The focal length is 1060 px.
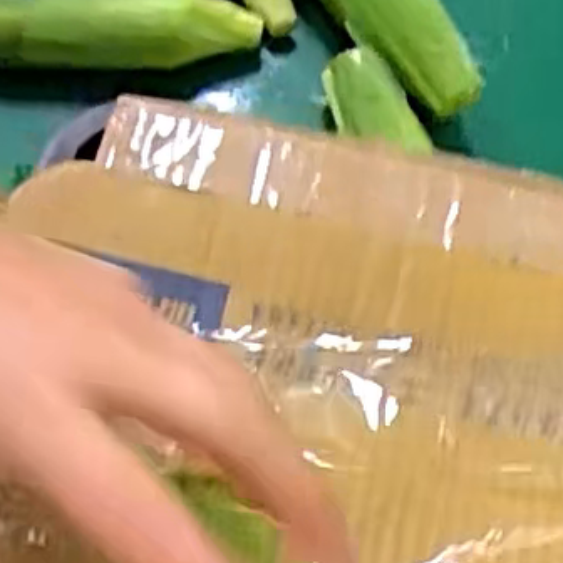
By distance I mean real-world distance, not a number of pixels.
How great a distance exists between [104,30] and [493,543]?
494 mm

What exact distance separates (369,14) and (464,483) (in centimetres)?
47.0

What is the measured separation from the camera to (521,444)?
34.7cm

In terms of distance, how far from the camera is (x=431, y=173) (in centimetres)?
39.8

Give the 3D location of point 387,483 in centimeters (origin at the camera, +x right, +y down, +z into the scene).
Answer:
(3.4, 6.4, 33.7)

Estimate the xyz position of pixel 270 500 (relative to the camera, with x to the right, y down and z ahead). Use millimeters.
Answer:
(-3, 53, 254)

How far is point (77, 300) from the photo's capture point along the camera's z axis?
26.7 centimetres

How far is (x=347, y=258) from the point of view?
0.366 m

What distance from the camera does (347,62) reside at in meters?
0.721

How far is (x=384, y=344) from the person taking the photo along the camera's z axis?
358 mm

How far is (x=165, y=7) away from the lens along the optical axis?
715 millimetres

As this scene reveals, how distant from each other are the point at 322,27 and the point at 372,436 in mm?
480

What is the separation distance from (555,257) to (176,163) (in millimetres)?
140

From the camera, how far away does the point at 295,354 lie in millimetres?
356

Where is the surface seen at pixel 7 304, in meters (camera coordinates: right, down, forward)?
(-0.068, 0.006, 0.261)

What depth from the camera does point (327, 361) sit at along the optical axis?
14.04 inches

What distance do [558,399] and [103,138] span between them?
188 millimetres

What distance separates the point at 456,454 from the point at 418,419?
0.65 inches
